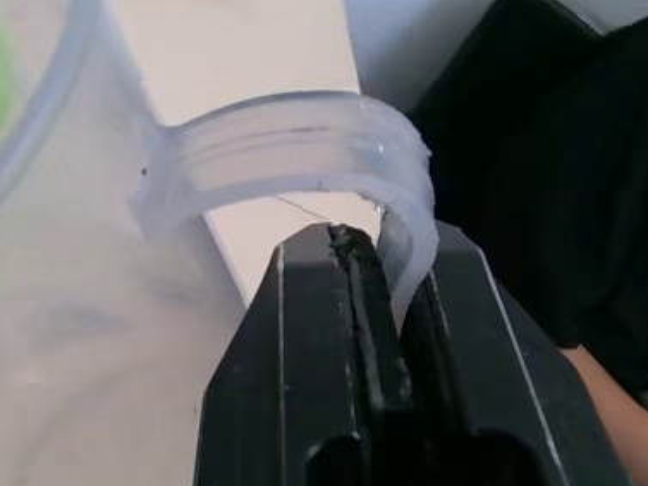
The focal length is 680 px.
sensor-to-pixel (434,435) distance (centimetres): 6.0
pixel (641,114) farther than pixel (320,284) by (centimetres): 64.4
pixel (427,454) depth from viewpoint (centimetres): 6.0
